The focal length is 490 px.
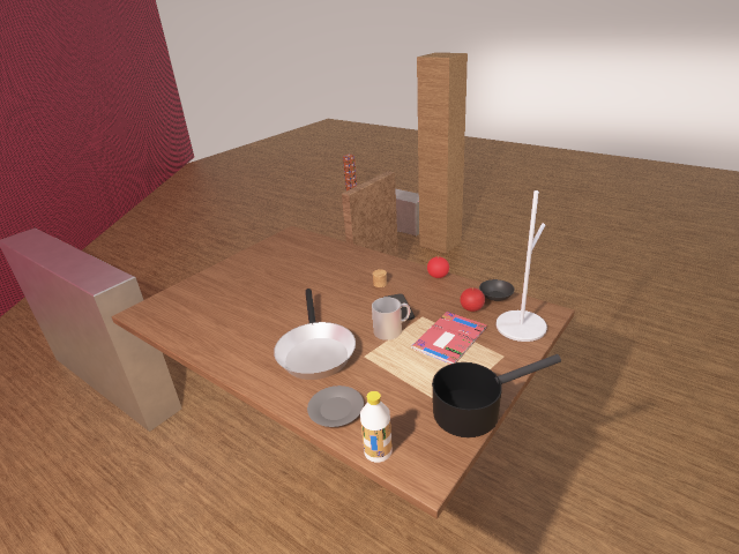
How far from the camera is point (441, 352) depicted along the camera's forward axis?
4.752 feet

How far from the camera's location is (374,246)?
9.354 ft

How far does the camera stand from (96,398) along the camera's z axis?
2.400m

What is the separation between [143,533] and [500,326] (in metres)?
1.445

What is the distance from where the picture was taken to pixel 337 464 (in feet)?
6.452

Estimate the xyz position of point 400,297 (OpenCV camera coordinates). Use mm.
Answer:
(109, 72, 1729)

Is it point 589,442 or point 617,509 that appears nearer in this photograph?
point 617,509

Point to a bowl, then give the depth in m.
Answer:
(497, 290), 1.731 m

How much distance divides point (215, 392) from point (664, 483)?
6.321ft

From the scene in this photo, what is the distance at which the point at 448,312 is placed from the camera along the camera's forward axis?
1624 mm

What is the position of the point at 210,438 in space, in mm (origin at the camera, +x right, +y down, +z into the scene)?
(-677, 690, 2135)

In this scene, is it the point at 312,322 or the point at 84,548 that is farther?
the point at 84,548

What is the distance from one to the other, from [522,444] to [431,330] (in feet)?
2.617

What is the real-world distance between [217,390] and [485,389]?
1.530 metres

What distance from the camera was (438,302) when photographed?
1.697 metres

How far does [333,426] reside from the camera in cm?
122.8

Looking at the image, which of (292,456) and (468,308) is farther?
(292,456)

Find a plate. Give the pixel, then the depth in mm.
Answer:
[335, 406], 1300 mm

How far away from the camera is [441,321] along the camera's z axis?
5.192 ft

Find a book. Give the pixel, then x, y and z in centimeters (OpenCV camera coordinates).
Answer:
(449, 337), at (24.8, 18.7, 150.7)

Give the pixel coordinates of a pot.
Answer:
[473, 394]
